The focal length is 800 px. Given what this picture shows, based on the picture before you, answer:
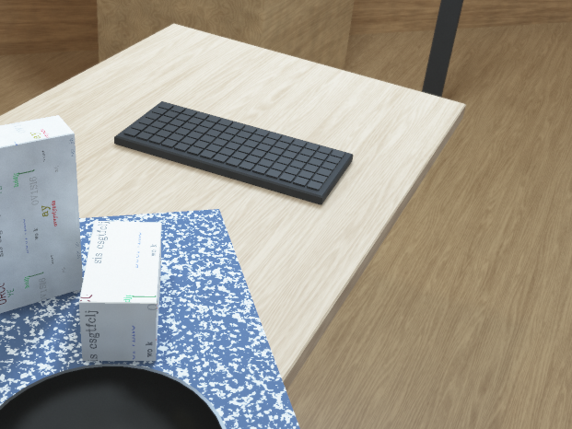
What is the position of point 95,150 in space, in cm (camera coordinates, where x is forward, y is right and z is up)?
(107.2, -25.5, 8.6)

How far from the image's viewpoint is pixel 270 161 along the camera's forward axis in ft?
3.478

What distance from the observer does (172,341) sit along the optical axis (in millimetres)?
780

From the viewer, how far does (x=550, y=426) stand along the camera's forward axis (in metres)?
1.781

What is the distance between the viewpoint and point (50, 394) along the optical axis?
0.655m

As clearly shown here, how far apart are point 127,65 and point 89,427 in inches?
30.48

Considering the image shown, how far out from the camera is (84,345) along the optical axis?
2.411ft

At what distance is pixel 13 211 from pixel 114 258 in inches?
3.98

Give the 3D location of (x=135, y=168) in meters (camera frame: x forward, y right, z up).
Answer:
(1.045, -0.196, 0.061)

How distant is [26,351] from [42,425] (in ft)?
0.389

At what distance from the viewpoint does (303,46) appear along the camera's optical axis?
263.3 cm

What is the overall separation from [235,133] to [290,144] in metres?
0.079

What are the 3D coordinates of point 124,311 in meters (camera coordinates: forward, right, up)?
(0.717, -0.145, -0.087)

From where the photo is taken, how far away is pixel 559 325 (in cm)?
208.4

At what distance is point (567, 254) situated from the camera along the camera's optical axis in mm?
2367

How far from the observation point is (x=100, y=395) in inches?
26.46

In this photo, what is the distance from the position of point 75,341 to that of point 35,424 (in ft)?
0.430
